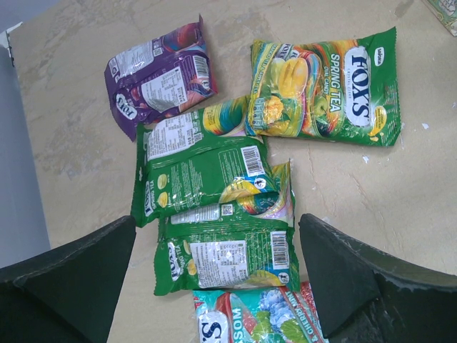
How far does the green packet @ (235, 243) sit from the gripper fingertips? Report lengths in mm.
140 millimeters

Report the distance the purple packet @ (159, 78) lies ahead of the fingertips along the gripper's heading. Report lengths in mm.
251 millimeters

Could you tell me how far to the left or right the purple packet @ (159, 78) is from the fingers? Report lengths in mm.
84 millimeters left

